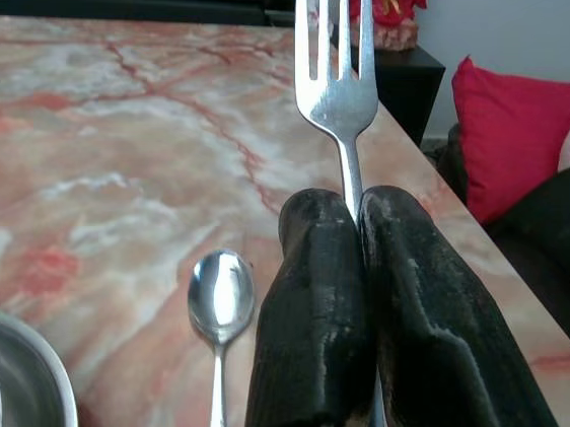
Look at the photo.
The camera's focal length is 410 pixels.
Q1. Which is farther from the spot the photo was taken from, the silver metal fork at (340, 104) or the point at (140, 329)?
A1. The point at (140, 329).

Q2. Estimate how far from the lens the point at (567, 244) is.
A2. 57.5 centimetres.

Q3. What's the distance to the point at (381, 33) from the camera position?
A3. 135.0 centimetres.

